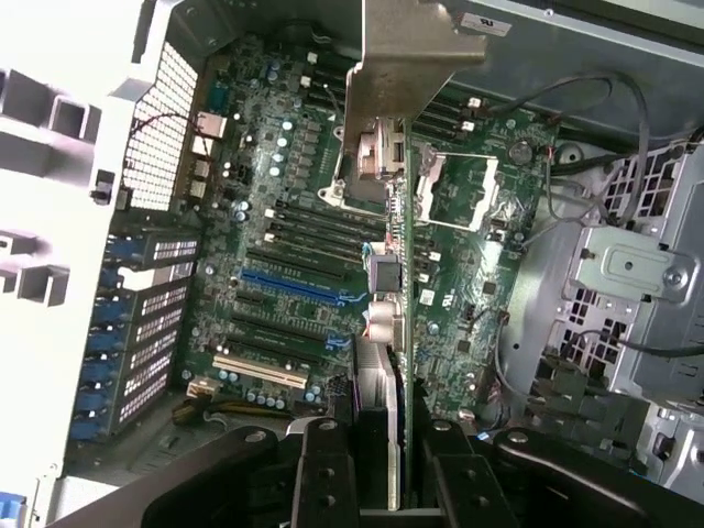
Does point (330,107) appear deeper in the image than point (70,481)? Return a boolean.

True

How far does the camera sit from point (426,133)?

381 mm

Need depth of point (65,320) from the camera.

244 mm

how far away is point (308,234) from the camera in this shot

387 mm

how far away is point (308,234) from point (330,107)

114 mm

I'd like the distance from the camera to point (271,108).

380 mm

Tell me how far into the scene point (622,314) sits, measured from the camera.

337 mm

